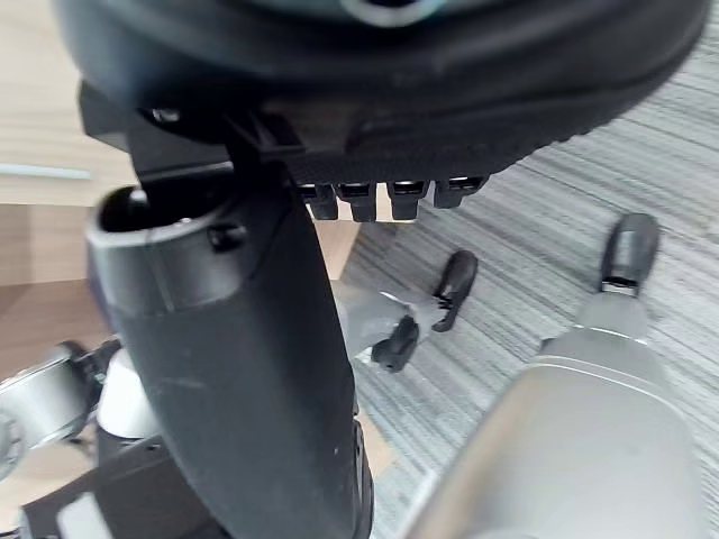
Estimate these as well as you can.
nearer the camera? the spot at pixel [401, 311] or the spot at pixel [298, 506]
The spot at pixel [298, 506].

How far is the spot at pixel [325, 437] away from the spot at pixel [536, 255] (inches)? Round it. Say it as you would aloud.
Twenty-seven inches.

Based on this photo, what's the distance between the spot at pixel [298, 506] and the spot at pixel [401, 311] (inches)? Round it. Say it as you would aloud.
Twenty inches.

Estimate the camera's range to the spot at pixel [536, 255]. Report lengths in inches. Round it. Say it as you would aloud.
Twenty-six inches.

What distance separates the spot at pixel [597, 176] from the camera (inches)? Round it. Say it as you would aloud.
Twenty-three inches.

Which one is less deep in the scene, the spot at pixel [325, 437] or the spot at pixel [677, 302]?
The spot at pixel [325, 437].

How far is the spot at pixel [597, 176] from the spot at pixel [193, 177] (inches)? Round it. Say it as you would aloud.
Twenty-eight inches.

